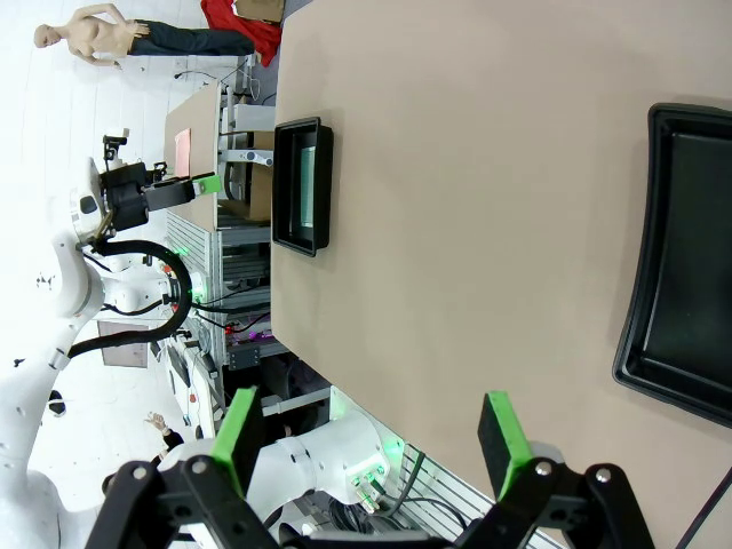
1. In the actual world, the point at (554,208) is how far from the point at (361,223)? No need to be exact. Reply in plain English.
Best guess: 26cm.
2. Work out how much farther the point at (297,251) lies from the camera than the point at (406,209) does. No need to be exact. Reply in plain English.
15cm farther.
3. What distance is the point at (554,208) from the camera at? No need to be exact. Reply in plain English.
30cm.
4. Quick one: how much further out is the point at (126,92) than the point at (361,223)? No need to be exact. Reply in plain English.
That's about 192cm.
5. Please report the distance between the lens and the point at (500,227). No need to be exact. Reply in plain English.
Approximately 35cm.
